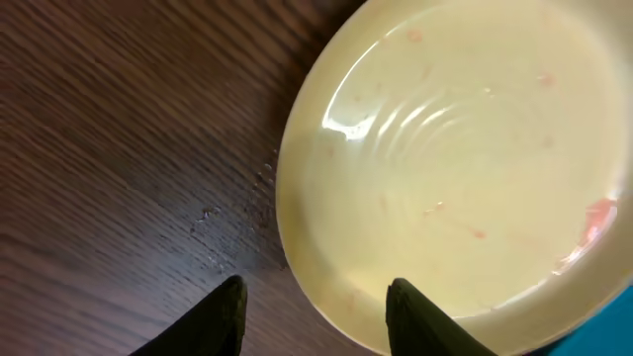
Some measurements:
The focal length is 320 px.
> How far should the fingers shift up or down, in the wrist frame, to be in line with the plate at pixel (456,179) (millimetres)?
3 mm up
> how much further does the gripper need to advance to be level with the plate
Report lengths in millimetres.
About 70 mm
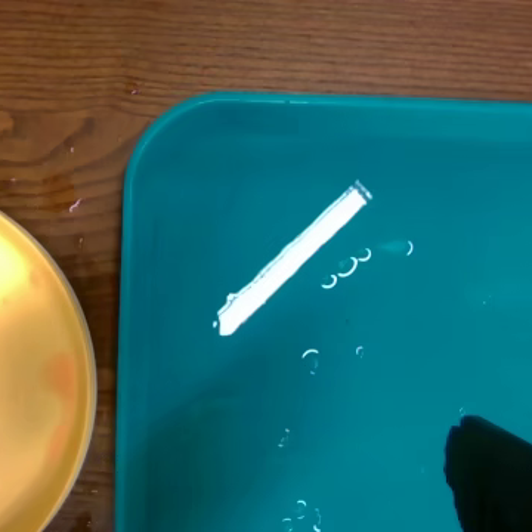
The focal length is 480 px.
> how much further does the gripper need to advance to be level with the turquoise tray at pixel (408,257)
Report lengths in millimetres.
About 149 mm
